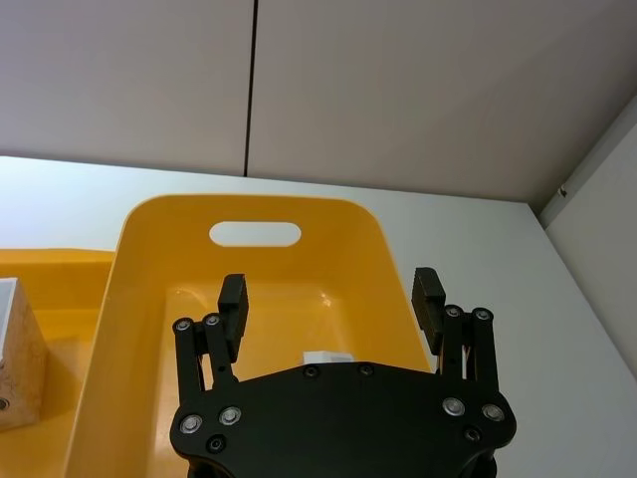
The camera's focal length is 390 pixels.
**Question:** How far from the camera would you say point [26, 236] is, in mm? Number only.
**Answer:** 379

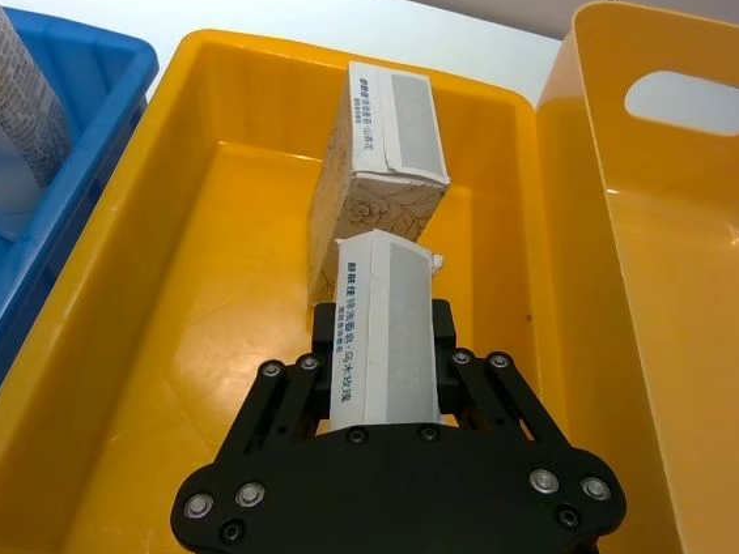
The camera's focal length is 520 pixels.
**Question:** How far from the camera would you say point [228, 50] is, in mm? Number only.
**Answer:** 244

